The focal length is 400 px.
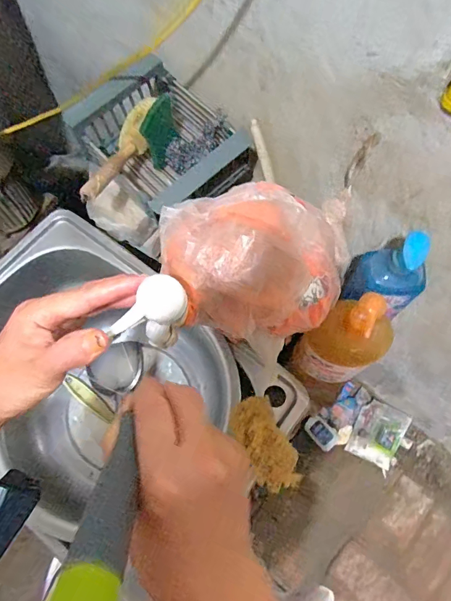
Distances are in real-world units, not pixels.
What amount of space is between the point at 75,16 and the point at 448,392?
1.128 metres

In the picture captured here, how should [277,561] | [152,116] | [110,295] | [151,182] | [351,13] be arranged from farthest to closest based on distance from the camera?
[277,561]
[151,182]
[152,116]
[351,13]
[110,295]

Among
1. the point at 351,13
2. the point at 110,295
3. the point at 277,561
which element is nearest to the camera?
the point at 110,295

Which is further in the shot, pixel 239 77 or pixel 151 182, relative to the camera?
pixel 151 182

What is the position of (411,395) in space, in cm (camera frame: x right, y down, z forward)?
(48.9, 25.0, 105.3)

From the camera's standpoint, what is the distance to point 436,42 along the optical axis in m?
0.399

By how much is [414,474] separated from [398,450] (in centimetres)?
8.3

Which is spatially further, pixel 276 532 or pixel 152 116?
pixel 276 532

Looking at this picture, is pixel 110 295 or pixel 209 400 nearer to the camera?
pixel 110 295

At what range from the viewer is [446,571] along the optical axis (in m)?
1.072

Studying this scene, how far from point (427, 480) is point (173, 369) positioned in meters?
0.913

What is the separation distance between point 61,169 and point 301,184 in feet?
1.703

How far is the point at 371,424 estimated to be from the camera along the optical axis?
3.866 ft

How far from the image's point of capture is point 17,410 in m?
0.262

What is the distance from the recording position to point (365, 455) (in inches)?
45.81

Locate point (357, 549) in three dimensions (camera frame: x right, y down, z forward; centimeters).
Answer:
(36.2, 68.4, 109.8)

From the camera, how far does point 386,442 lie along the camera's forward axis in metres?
1.166

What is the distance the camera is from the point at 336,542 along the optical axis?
1.104 metres

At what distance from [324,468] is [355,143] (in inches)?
37.01

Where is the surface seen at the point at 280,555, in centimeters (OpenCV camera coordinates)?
(14.8, 69.3, 108.6)

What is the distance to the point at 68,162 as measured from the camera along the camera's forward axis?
0.854 meters

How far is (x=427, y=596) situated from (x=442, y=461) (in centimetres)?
34.4

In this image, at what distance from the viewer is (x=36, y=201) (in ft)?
2.772
